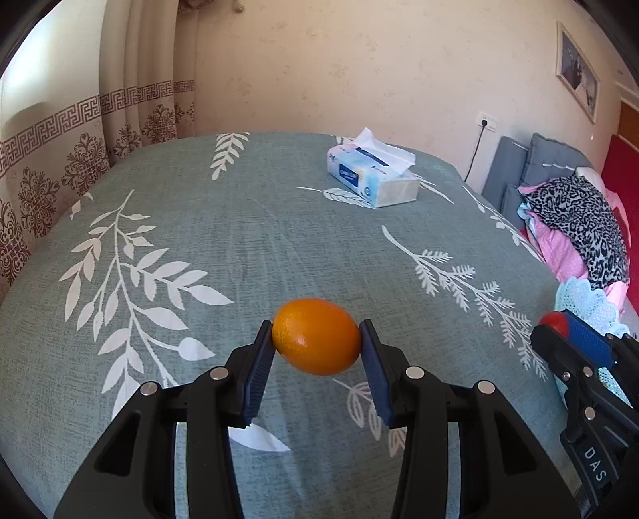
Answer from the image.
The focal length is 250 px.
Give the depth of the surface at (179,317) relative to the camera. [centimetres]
17.4 centimetres

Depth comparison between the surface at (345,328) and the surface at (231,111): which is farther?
the surface at (231,111)

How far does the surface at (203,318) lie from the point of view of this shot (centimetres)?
17.7 centimetres

